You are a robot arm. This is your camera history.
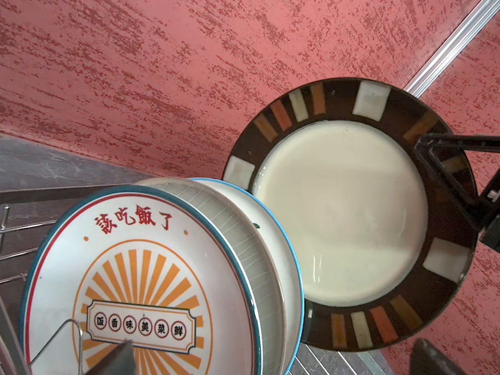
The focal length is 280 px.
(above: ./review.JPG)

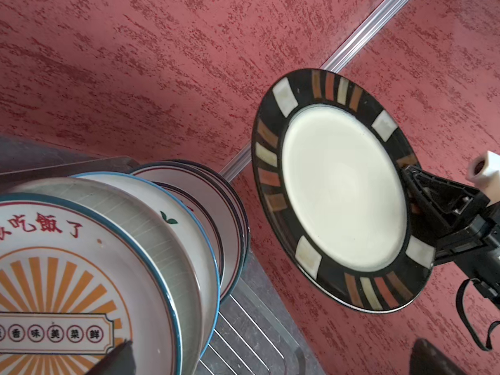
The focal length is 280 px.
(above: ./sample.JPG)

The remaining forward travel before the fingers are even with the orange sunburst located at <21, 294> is 9.0 centimeters.
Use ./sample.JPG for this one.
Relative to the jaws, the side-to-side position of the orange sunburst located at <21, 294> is 17.8 centimeters to the left.
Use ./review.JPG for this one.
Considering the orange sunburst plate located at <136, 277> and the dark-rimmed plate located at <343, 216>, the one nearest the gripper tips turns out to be the orange sunburst plate.
